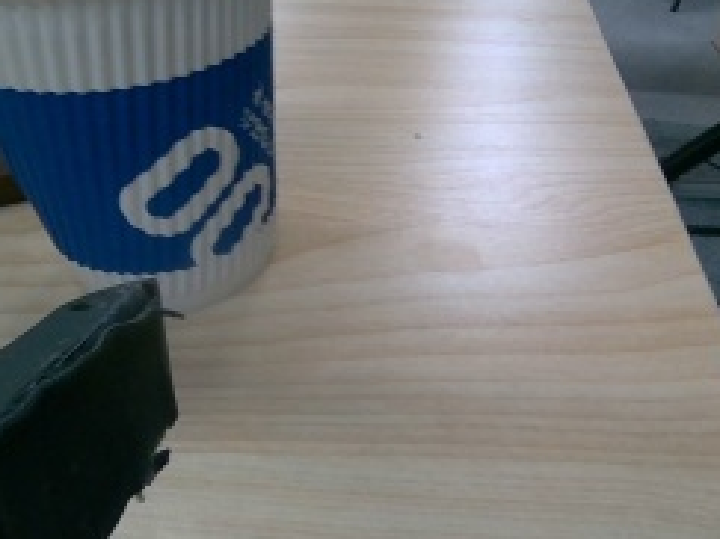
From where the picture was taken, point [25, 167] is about 5.9 in away.
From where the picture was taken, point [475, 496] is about 5.3 in away.
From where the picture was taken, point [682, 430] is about 5.7 in away.
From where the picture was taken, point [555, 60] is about 11.9 in away.
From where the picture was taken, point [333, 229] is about 8.1 in away.
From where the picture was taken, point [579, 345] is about 6.5 in away.
